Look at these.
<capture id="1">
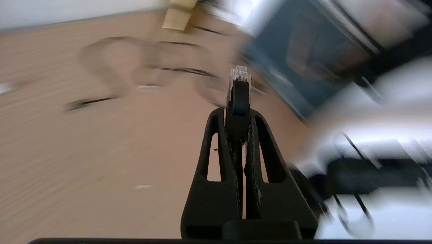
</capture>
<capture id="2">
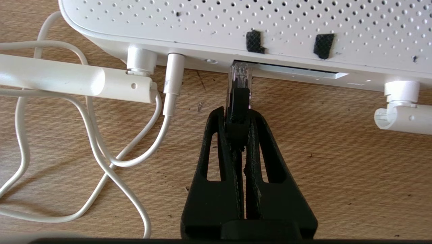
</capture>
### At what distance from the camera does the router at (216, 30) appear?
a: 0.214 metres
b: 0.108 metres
b

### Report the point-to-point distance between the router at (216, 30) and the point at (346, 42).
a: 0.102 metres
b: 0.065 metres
b

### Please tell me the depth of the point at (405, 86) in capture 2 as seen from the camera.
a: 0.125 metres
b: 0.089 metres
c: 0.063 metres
a

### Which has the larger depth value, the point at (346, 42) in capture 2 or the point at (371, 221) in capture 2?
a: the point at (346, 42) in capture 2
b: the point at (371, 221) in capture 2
b

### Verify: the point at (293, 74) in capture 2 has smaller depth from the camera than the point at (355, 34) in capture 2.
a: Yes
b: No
b

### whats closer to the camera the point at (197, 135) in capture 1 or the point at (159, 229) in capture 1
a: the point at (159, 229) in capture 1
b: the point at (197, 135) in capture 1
a

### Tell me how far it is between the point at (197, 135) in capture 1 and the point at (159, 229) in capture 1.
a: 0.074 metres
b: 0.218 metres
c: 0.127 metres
b

